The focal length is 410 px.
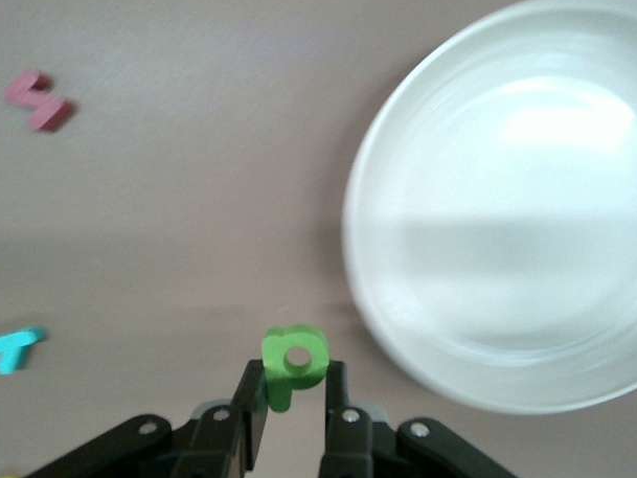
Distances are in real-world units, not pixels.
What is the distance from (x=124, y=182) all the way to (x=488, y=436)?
0.256m

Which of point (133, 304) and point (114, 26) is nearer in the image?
point (114, 26)

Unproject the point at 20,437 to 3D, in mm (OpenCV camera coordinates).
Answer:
(-185, 124, 253)

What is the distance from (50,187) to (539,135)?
259mm

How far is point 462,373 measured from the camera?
0.217 metres

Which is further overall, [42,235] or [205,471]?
[42,235]

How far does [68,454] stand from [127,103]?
0.169m

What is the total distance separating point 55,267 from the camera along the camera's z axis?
230 mm

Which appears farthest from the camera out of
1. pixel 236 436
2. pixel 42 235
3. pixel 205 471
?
pixel 42 235

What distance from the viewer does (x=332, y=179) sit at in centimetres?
21.4

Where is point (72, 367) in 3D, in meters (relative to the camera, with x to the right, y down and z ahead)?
(-0.147, 0.077, 0.242)

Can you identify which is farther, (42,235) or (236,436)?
(42,235)

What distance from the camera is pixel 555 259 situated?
213mm

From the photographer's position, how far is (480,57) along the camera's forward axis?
186 millimetres

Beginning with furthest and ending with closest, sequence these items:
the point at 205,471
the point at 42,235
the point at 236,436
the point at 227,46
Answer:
1. the point at 42,235
2. the point at 227,46
3. the point at 236,436
4. the point at 205,471

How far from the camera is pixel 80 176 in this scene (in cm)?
21.9

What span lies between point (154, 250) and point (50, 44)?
11.6 centimetres

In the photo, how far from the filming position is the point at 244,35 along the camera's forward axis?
0.202m

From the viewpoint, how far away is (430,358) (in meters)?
0.215

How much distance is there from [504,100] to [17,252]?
274 mm

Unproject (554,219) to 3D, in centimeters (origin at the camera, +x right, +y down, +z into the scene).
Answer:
(12.4, -1.0, 20.9)

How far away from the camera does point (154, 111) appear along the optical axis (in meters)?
0.211

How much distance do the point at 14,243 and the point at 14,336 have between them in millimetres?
53
